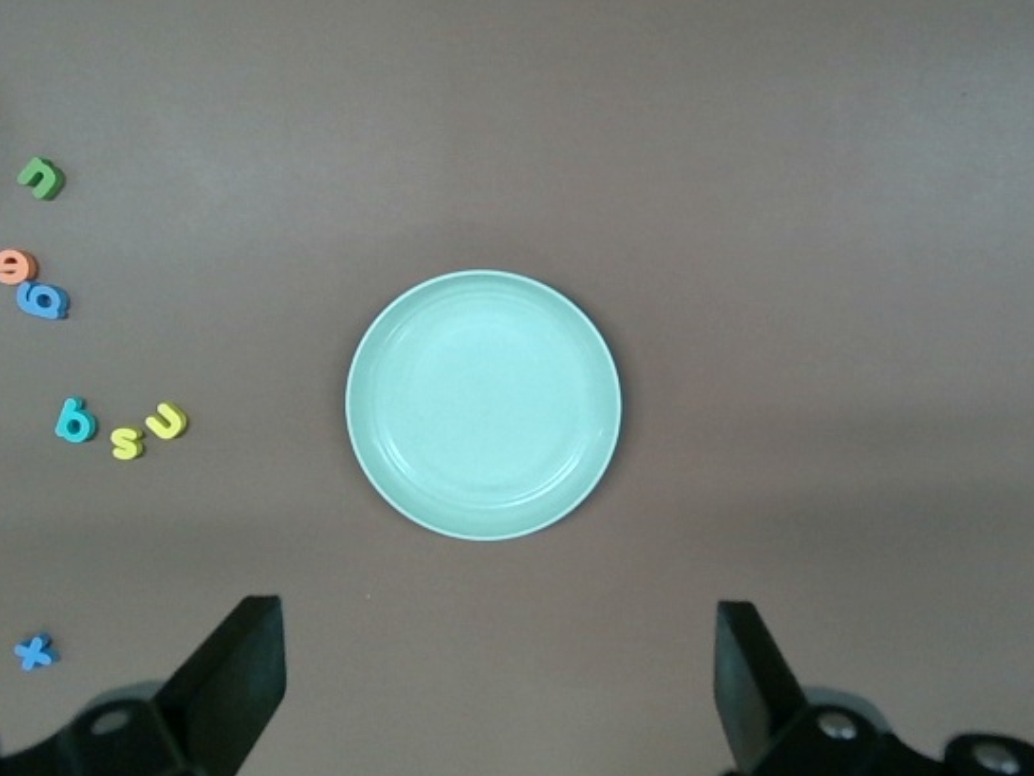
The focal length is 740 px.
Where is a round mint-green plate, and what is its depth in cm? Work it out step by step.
Pixel: (484, 395)
Endpoints: (346, 405), (619, 405)
Size in pixels = 619 − 346 = 273 px
True size ≈ 19.9 cm
Distance from the camera = focal length × true size / size in pixels = 740 × 19.9 / 273 = 53.9 cm
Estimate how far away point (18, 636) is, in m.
0.587
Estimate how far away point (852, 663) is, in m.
0.575
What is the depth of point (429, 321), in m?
0.542
